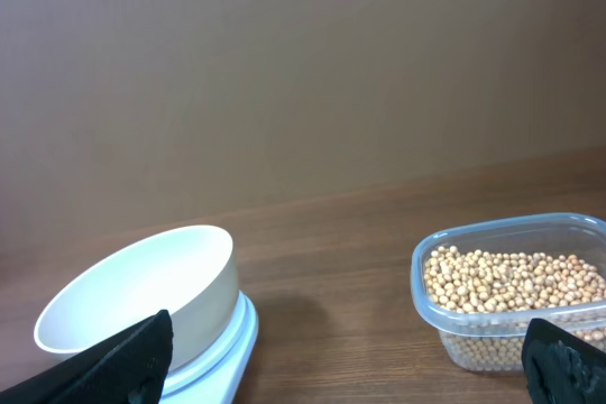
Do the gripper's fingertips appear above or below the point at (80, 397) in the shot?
above

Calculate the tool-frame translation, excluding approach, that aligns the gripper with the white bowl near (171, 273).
19.6 centimeters to the left, 16.5 centimeters down

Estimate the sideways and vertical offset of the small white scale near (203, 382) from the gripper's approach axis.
12.2 centimeters to the left, 19.2 centimeters down

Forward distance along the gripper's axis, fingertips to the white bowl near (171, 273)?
25.5 centimeters

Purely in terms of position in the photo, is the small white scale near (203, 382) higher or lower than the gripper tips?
lower

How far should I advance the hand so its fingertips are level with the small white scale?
14.0 centimeters

